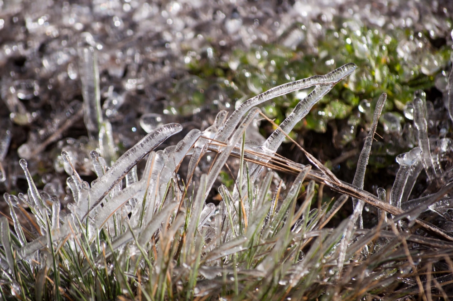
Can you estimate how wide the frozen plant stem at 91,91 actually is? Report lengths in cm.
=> ~1.1 cm.
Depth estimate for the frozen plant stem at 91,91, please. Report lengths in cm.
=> ~33.2 cm.
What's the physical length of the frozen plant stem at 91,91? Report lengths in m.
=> ~0.060 m.
